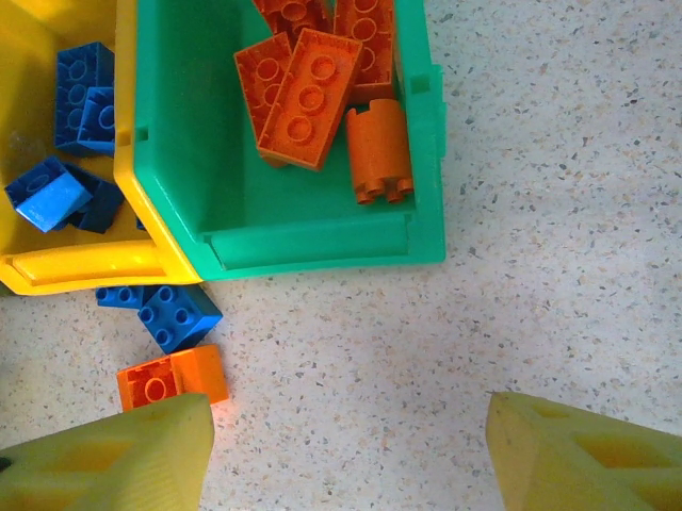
[request] Would the test x < width / 2 evaluate to true for the loose orange lego located at x=172, y=377?
[reply] yes
[request] If a tool sits on the left side of the loose blue lego located at x=172, y=311 in the camera's view and pushes it sideways, will the loose blue lego located at x=172, y=311 move away from the gripper?
[reply] no
